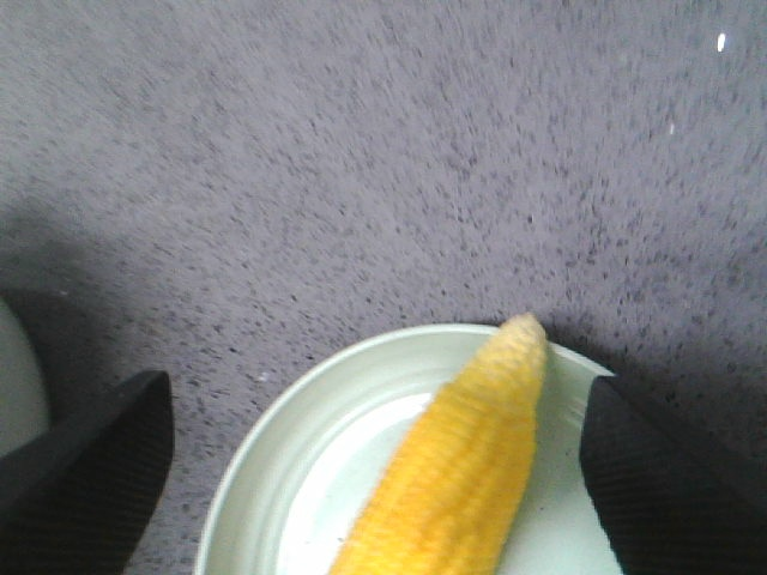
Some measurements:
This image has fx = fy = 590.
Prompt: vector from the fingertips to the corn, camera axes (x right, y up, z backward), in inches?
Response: (0.7, -1.9, -2.9)

